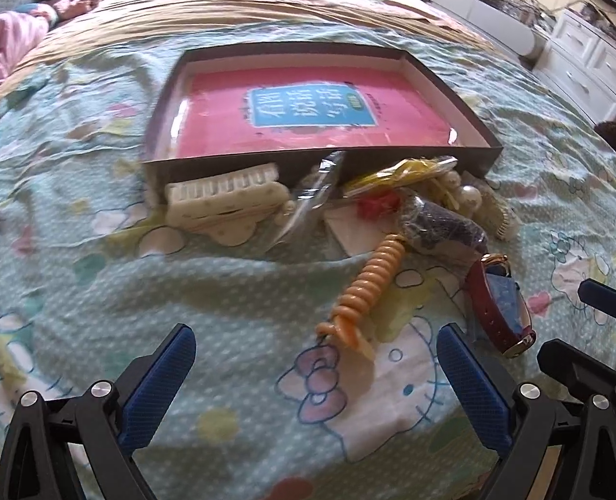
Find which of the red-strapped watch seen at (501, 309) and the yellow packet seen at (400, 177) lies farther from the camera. yellow packet
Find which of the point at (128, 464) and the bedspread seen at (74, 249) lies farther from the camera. bedspread seen at (74, 249)
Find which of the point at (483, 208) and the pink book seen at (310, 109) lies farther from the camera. pink book seen at (310, 109)
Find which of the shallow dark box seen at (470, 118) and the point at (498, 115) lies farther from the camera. point at (498, 115)
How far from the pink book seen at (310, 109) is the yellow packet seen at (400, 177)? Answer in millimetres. 138
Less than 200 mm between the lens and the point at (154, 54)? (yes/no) No
